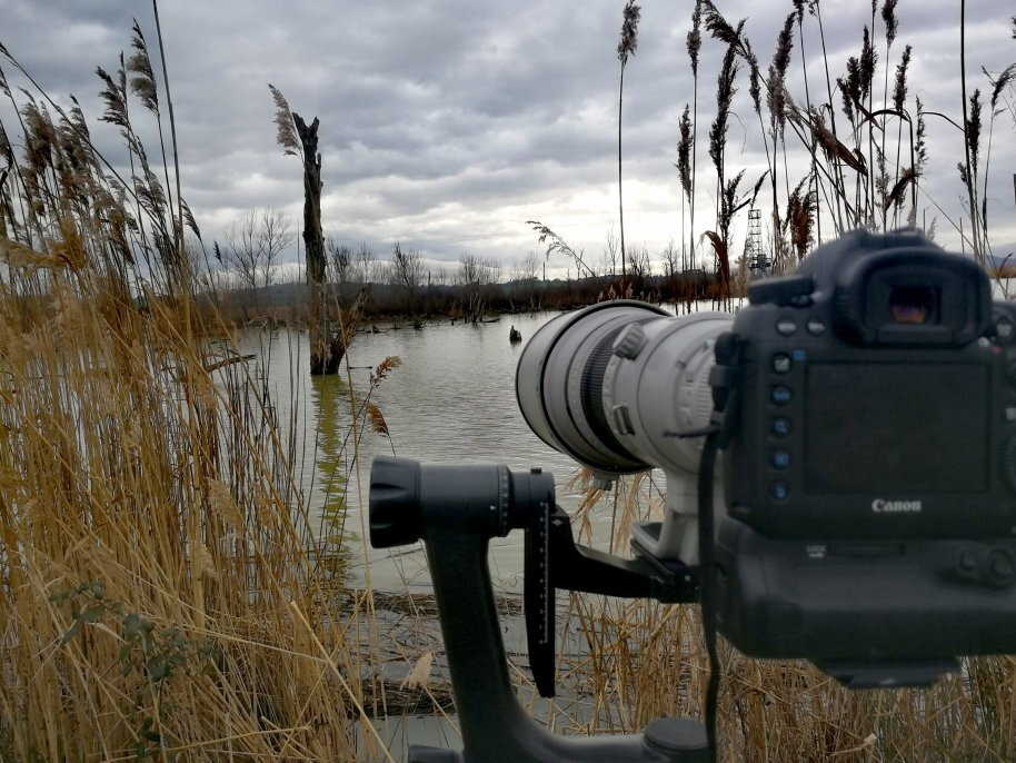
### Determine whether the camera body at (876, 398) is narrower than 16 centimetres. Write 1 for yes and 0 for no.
1

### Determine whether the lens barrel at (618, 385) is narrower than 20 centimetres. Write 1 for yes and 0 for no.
1

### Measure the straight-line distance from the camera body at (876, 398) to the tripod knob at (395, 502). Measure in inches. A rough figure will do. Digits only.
9

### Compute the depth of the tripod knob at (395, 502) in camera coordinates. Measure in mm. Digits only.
598

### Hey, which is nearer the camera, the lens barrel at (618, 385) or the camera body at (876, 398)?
camera body

